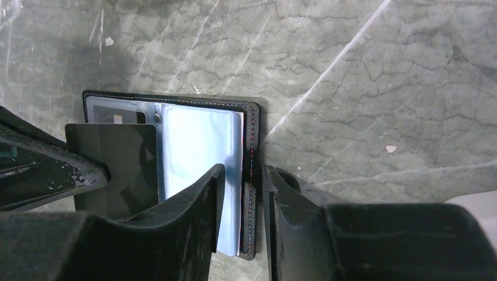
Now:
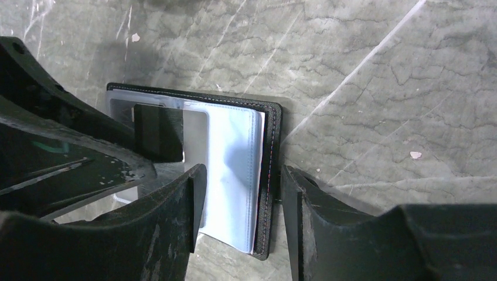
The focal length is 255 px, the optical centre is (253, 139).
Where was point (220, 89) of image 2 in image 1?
[197, 92]
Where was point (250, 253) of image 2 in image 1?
[236, 254]
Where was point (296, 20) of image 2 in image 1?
[269, 20]
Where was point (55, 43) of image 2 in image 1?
[25, 49]
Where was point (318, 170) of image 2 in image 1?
[299, 168]
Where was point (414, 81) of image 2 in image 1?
[386, 76]
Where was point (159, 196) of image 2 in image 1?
on the gripper
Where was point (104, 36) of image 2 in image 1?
[76, 41]
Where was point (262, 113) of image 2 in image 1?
[241, 113]
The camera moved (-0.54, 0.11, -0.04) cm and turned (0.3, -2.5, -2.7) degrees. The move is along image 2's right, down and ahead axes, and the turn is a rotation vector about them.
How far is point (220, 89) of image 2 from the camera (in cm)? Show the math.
Match in image 1: (197, 92)
Lens distortion: small
With the camera's turn undone = (197, 92) rotated by (-0.3, 2.5, 2.7) degrees = (211, 91)
Parallax in x = 211 - 220 = -9 px, too small to triangulate
Estimated depth ~ 16.6 cm
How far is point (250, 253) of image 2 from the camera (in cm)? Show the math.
Match in image 1: (236, 254)
Lens distortion: small
With the camera's turn undone = (236, 254) rotated by (-0.3, 2.5, 2.7) degrees = (242, 255)
Parallax in x = 242 - 250 = -8 px, too small to triangulate
Estimated depth ~ 17.0 cm
